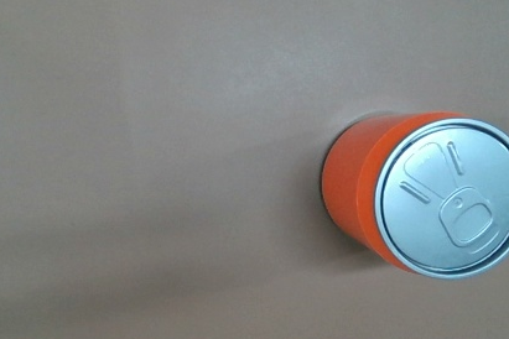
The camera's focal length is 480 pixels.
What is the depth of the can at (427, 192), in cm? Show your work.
True span ≈ 16.6 cm
Edges: (427, 113), (427, 275)
Apparent span = 275 − 113 = 162 px
Depth = focal length × true span ÷ apparent span = 480 × 16.6 ÷ 162 = 49.2 cm
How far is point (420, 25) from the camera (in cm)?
65.2
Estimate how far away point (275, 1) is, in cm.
63.9
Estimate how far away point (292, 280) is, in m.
0.700
